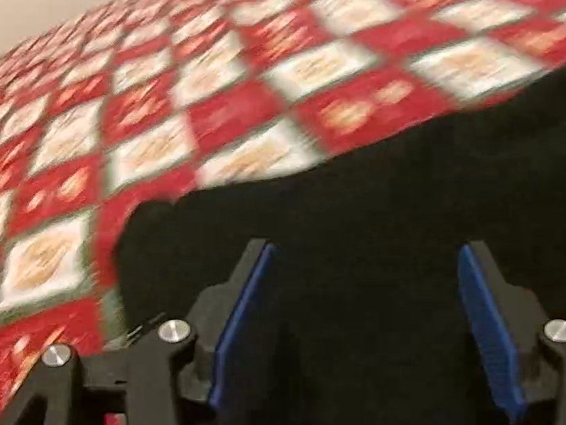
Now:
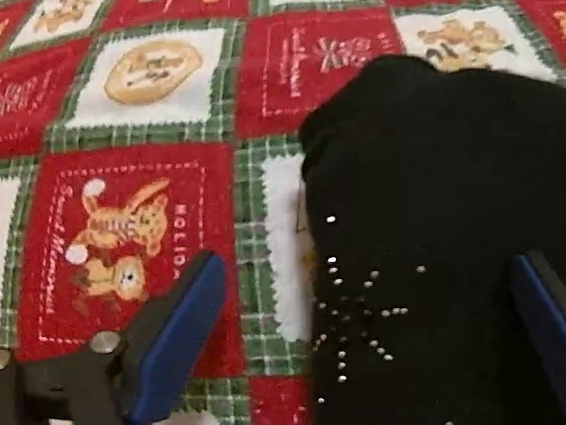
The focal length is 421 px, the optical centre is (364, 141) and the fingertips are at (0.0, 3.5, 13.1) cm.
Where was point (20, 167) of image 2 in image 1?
out of view
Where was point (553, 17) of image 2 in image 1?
[322, 113]
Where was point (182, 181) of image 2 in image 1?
[71, 326]
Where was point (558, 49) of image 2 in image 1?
[325, 137]
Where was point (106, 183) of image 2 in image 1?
[27, 340]
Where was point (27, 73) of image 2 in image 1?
out of view
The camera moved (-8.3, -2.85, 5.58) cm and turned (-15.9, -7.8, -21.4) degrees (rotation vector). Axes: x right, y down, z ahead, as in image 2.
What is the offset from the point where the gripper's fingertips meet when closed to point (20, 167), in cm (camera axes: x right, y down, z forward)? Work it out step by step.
Same point in image 1: out of view, so can't triangulate
Depth ≈ 15.1 cm
Right of the camera ≈ -16.4 cm
Down from the camera ≈ 1.2 cm
Offset = (right, down, depth) - fingertips = (-16.4, 1.2, 15.1) - (0.0, 3.5, 13.1) = (-16.4, -2.3, 2.0) cm
Between the fingers? no
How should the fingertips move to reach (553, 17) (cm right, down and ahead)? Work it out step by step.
Same point in image 1: (322, 113)
Lens distortion: too large to triangulate
Depth ≈ 24.0 cm
Right of the camera ≈ 12.0 cm
Down from the camera ≈ -7.9 cm
Offset = (right, down, depth) - fingertips = (12.0, -7.9, 24.0) - (0.0, 3.5, 13.1) = (12.0, -11.4, 10.9) cm
Between the fingers? no
